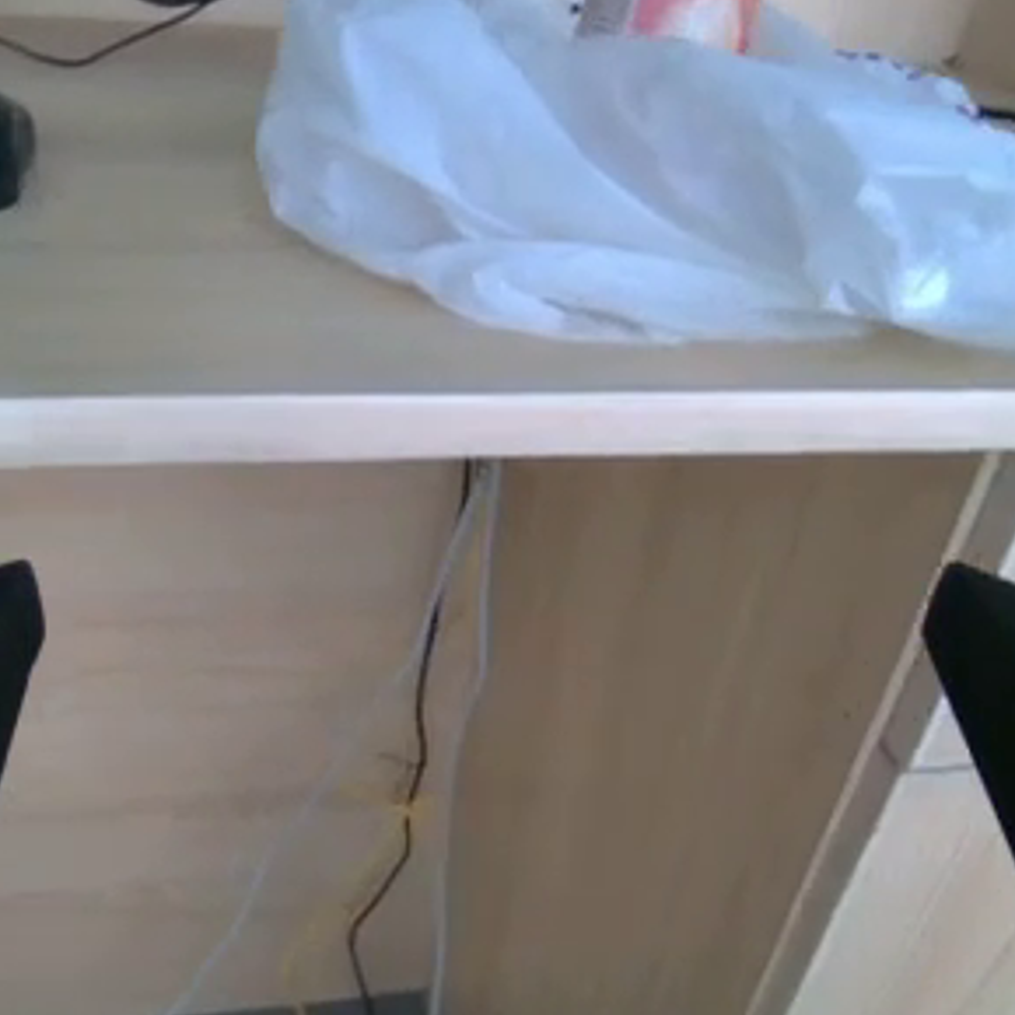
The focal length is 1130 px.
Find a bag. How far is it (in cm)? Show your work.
Pixel: (614, 187)
Opposite edges: (715, 338), (735, 58)
Size in the image = sqrt((735 - 715)**2 + (338 - 58)**2) = 281 px
Physical size ~ 7.5 cm
Depth = focal length * physical size / size in the image = 1130 * 7.5 / 281 = 30.2 cm
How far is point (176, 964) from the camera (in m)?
1.163
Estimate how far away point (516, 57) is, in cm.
32.9
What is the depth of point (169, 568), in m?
0.880
